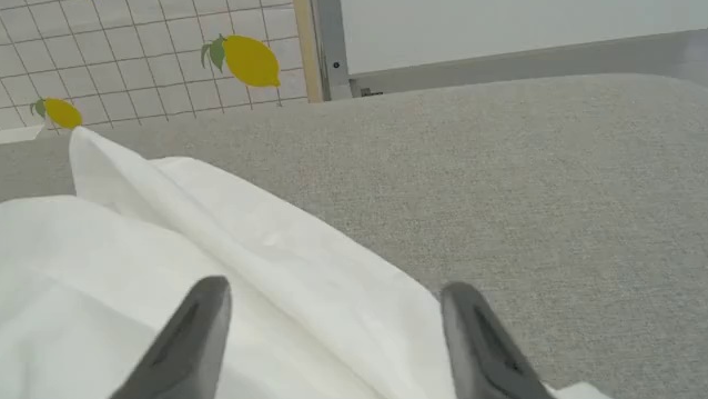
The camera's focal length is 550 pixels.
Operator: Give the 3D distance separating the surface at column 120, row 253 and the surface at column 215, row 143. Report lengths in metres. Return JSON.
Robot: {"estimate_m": 0.157}
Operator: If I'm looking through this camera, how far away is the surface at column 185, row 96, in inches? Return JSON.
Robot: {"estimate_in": 35.9}
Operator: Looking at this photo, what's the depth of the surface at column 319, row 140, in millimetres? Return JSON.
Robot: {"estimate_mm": 352}
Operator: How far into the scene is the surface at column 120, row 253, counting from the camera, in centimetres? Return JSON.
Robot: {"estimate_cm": 21.7}
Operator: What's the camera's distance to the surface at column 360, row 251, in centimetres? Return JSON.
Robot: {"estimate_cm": 23.9}
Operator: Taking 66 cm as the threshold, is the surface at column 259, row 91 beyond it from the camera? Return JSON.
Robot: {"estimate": true}
